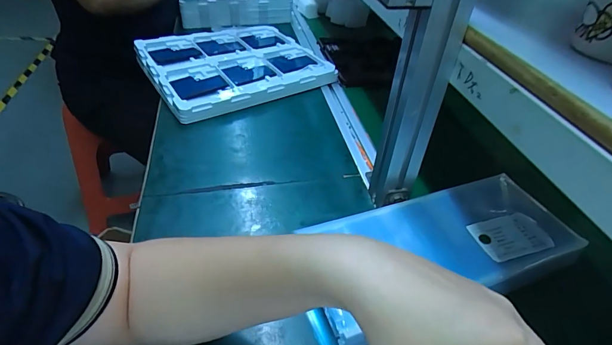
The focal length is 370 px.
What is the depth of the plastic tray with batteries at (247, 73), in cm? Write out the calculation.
Edges: (154, 88), (328, 62)
Real size ≈ 35.8 cm
Size in pixels = √((328 - 154)² + (88 - 62)²) = 176 px
Distance from the camera = focal length × real size / size in pixels = 370 × 35.8 / 176 = 75.3 cm
